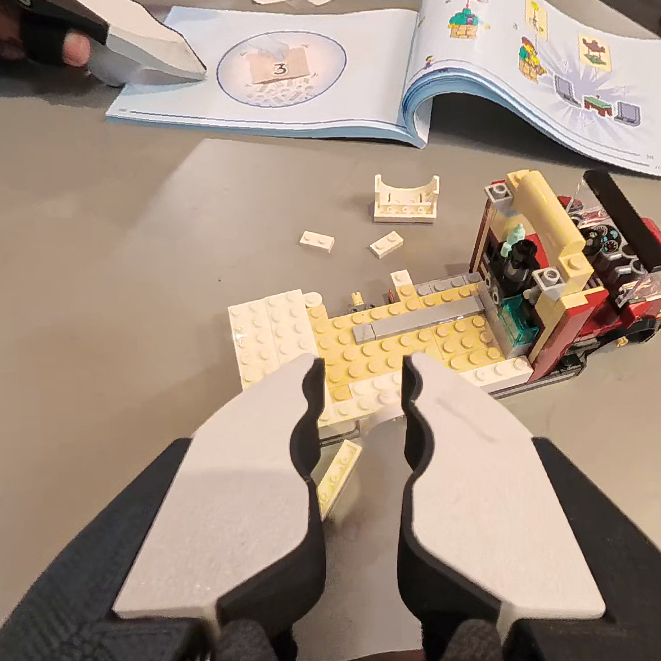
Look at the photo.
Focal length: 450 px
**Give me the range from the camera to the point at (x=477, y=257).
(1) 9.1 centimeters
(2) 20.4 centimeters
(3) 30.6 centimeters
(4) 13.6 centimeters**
2

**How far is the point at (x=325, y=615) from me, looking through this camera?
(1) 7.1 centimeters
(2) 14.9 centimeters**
2

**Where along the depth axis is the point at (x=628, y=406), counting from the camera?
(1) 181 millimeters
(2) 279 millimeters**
1

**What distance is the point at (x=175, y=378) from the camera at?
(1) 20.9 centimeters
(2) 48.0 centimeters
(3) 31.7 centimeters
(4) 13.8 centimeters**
1

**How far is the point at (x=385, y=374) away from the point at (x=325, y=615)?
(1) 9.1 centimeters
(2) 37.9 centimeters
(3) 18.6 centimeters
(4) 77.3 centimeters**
1

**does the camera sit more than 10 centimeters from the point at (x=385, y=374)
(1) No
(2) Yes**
2

